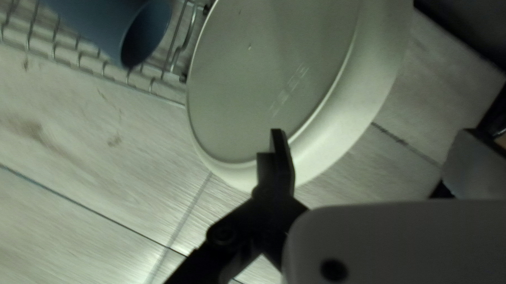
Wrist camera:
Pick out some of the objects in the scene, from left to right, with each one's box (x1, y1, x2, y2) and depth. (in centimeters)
1. metal wire dish rack: [0, 0, 210, 105], 34.6 cm
2. blue cup: [42, 0, 172, 68], 31.8 cm

